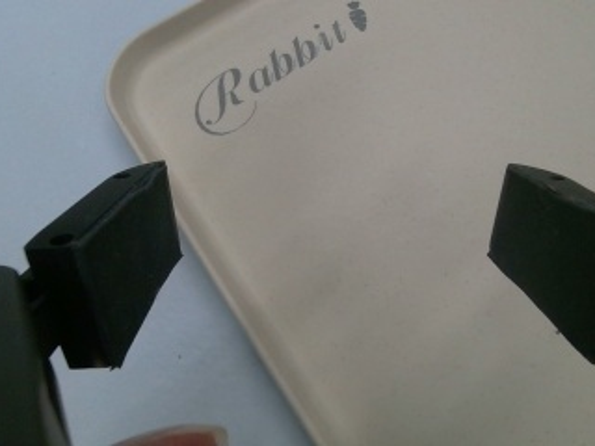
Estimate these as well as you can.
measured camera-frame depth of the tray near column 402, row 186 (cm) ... 16.8
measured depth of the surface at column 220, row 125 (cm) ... 18.4
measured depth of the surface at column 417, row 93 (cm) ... 18.1
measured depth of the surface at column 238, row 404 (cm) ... 14.6
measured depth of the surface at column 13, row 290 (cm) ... 6.4
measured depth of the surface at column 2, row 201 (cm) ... 18.2
